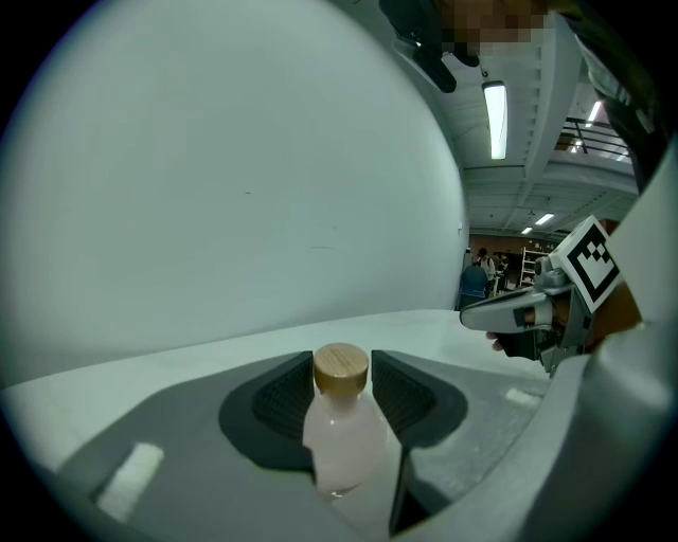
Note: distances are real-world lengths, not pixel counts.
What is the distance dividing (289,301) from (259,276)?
0.080m

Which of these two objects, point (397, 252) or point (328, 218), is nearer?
point (328, 218)

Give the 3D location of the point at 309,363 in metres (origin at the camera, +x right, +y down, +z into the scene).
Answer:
(-0.017, 0.050, 0.080)

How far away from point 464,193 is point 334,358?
300.1cm

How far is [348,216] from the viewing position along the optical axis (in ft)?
1.296

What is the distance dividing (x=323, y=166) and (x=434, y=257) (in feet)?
3.116

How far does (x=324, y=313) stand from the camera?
37.8 centimetres

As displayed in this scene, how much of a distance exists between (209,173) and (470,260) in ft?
10.128

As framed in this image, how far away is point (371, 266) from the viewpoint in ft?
1.598

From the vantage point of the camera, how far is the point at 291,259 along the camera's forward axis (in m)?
0.304

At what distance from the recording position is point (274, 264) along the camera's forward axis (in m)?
0.281

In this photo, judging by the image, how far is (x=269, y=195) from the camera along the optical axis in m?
0.255

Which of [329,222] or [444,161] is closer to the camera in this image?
[329,222]

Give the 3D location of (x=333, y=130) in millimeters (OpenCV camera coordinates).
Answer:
(-20, -353, 324)

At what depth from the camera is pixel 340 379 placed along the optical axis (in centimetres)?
7.1

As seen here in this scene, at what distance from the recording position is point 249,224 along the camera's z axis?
0.788ft

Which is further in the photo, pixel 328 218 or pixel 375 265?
pixel 375 265

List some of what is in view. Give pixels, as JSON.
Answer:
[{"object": "small bottle", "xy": [341, 429]}, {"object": "figures", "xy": [487, 266]}]
